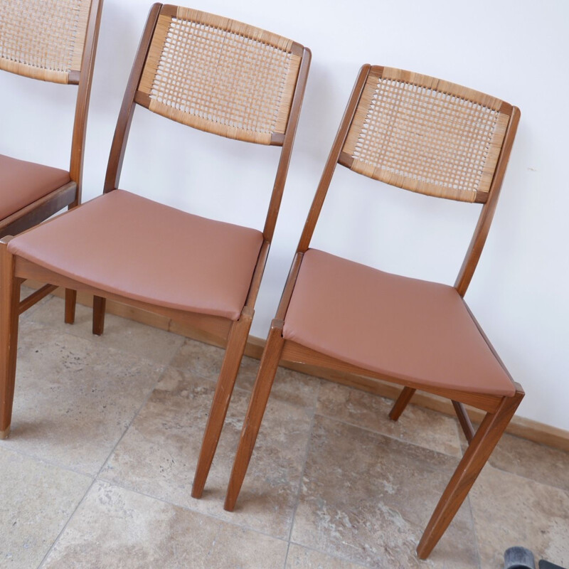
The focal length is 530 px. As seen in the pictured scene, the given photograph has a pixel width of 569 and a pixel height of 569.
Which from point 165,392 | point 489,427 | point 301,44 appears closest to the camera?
point 489,427

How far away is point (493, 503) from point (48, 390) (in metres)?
1.22

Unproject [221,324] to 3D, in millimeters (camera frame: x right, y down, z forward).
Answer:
(-120, 76, 1008)

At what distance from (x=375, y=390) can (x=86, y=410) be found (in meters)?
0.87

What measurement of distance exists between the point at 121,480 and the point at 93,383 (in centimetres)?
33

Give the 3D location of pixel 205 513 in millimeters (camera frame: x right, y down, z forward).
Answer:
(-176, 513, 1186)

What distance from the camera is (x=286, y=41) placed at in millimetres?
1234

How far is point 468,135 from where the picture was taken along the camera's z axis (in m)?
1.27

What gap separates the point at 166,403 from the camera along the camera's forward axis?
1.45m

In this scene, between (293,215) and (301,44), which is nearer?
(301,44)

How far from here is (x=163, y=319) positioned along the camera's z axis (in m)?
1.69

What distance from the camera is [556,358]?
1589mm

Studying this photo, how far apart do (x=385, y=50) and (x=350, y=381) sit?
3.17 feet

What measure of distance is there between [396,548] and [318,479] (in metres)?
0.24

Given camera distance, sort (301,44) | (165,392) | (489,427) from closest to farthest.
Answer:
(489,427)
(301,44)
(165,392)

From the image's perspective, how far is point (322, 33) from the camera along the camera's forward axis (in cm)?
129

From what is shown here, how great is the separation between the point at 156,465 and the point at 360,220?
83 centimetres

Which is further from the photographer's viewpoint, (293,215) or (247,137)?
(293,215)

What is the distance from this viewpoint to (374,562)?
1.19m

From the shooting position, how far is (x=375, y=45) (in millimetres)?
1289

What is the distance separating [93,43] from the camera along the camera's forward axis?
1.23 m

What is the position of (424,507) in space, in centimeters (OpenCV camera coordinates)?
(36, 57, 135)
